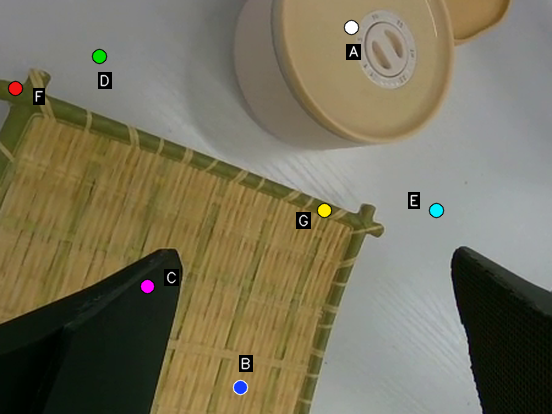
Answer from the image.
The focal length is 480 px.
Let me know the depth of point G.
11.7 inches

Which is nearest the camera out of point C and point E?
Point C

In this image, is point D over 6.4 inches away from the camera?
Yes

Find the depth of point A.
9.7 inches

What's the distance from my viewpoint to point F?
8.4 inches

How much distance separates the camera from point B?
11.3 inches

